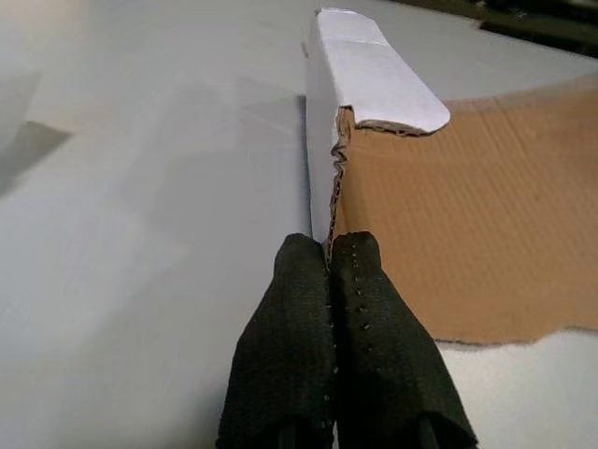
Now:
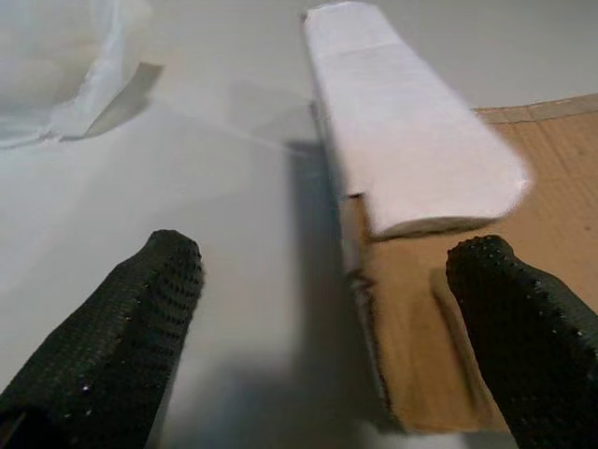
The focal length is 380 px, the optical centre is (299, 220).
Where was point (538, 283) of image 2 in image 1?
on the gripper
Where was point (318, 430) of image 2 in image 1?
out of view
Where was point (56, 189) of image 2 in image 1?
out of view
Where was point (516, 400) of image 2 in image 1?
on the gripper
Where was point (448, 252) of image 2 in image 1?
on the gripper
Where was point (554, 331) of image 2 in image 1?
on the gripper
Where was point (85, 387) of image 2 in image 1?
on the gripper
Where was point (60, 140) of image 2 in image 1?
out of view
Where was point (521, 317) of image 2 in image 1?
on the gripper
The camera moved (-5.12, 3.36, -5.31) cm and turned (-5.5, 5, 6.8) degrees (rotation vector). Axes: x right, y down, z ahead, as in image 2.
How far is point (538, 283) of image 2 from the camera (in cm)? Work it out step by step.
Same point in image 1: it moves with the camera, so can't triangulate
Depth by eye ~ 6.9 cm
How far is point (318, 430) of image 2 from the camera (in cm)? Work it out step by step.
Same point in image 1: out of view, so can't triangulate
Depth by eye ~ 9.0 cm
